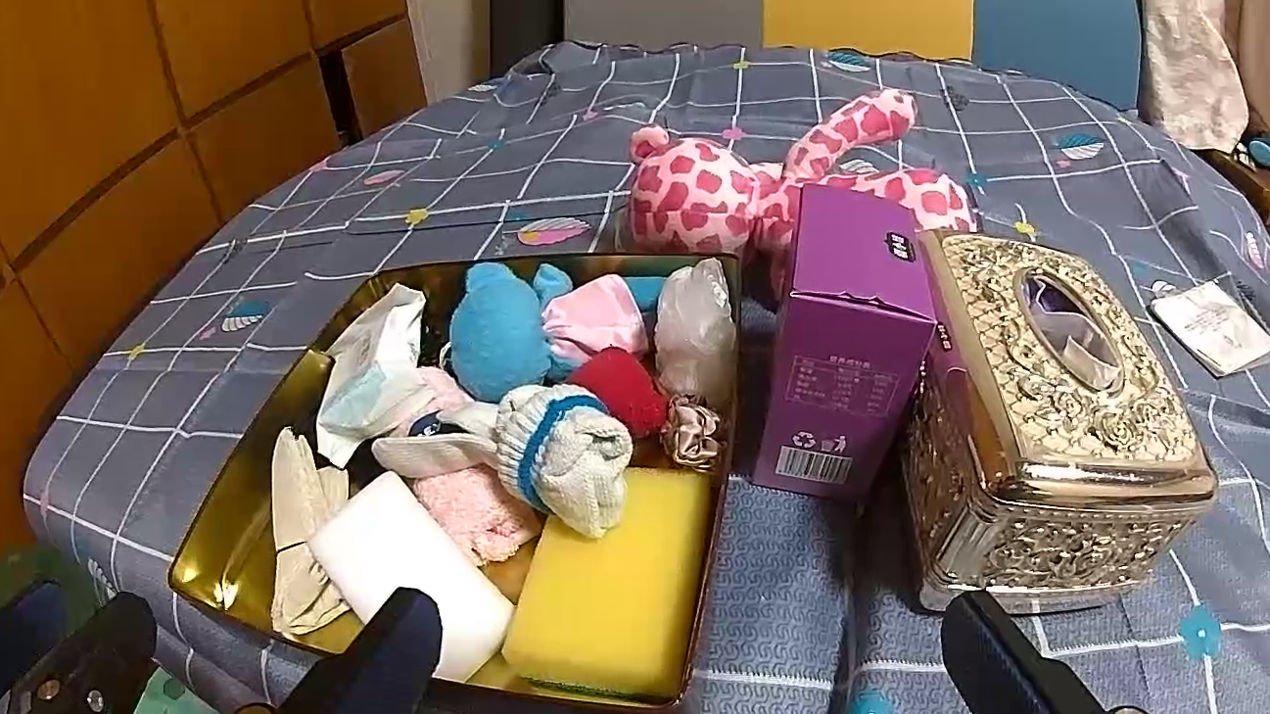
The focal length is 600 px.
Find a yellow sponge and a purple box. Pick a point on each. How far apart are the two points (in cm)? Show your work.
Yellow sponge: pixel (611, 582), depth ≈ 23.1 cm
Purple box: pixel (840, 348), depth ≈ 22.7 cm
Gap in the image plane ≈ 12.8 cm
Depth gap = 23.1 - 22.7 = 0.4 cm
Straight-line distance = sqrt(gap in the image plane^2 + depth gap^2) = sqrt(12.8^2 + 0.4^2) = 12.8 cm
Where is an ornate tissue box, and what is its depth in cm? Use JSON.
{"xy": [1049, 414], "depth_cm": 18.5}
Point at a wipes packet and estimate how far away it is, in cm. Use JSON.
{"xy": [372, 363], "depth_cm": 29.1}
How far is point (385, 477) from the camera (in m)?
0.254
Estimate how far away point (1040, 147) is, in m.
0.633
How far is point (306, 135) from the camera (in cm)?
91.7
